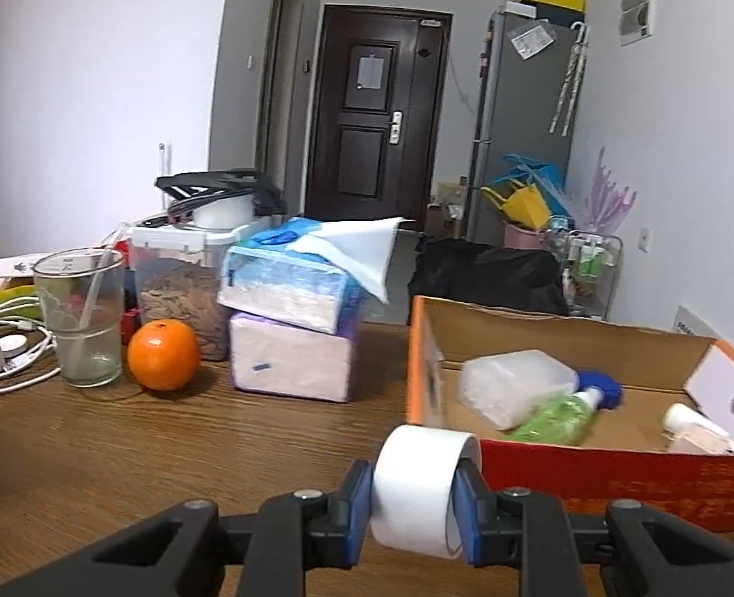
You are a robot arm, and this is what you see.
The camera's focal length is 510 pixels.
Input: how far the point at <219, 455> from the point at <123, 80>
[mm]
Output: 2779 mm
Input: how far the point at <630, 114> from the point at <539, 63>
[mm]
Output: 925 mm
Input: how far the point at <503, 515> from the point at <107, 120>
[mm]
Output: 3026 mm
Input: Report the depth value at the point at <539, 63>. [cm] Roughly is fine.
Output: 264 cm
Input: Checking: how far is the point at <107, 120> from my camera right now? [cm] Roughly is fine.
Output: 248 cm
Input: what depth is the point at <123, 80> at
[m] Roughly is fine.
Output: 2.41 m
